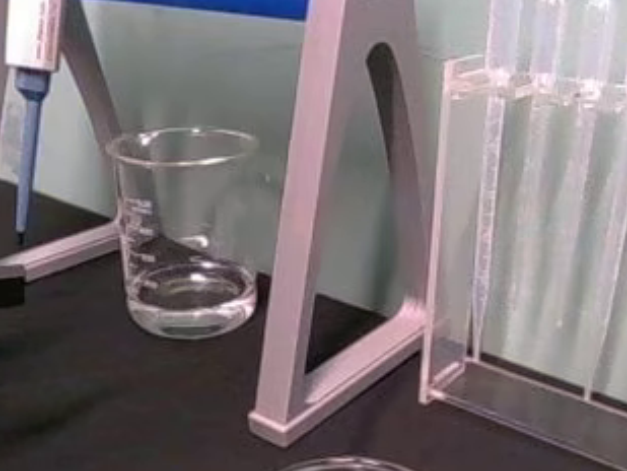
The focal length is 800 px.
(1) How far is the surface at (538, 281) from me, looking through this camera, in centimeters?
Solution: 46.0
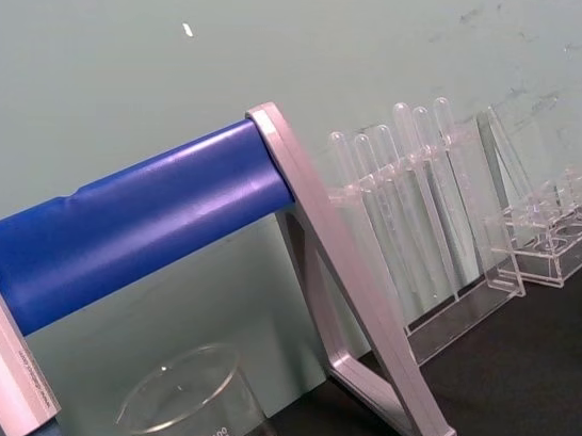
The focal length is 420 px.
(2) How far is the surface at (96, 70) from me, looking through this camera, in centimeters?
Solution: 33.2
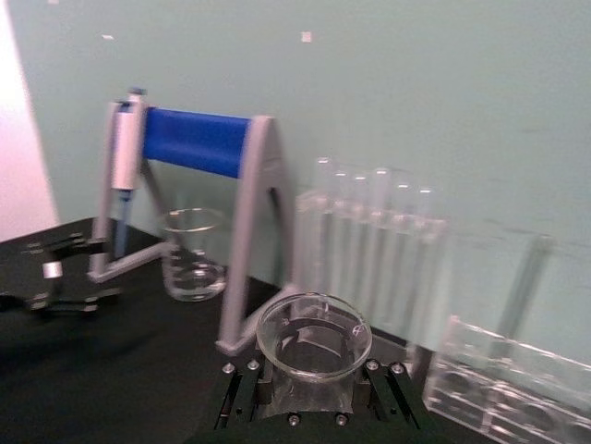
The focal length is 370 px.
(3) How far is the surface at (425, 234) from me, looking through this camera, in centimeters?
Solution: 35.6
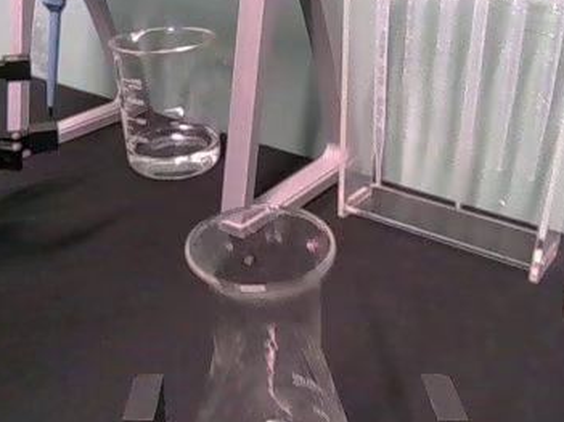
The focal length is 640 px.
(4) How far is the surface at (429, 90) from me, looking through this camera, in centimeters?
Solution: 48.6
